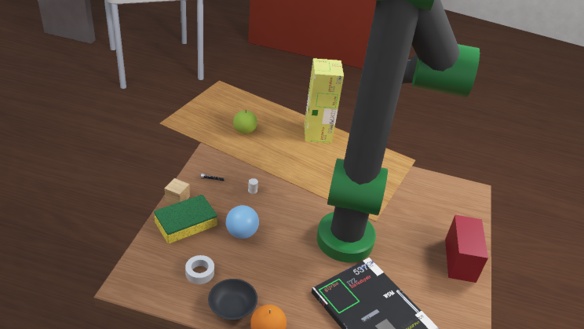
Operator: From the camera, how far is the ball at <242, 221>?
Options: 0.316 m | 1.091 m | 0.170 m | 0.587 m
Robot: 1.091 m
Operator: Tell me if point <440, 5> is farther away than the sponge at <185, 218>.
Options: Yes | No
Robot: No
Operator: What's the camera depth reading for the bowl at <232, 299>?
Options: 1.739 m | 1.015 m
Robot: 1.015 m
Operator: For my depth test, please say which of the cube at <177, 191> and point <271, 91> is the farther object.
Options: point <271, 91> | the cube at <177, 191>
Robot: point <271, 91>
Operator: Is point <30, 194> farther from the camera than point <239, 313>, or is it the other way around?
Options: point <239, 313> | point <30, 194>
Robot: point <30, 194>
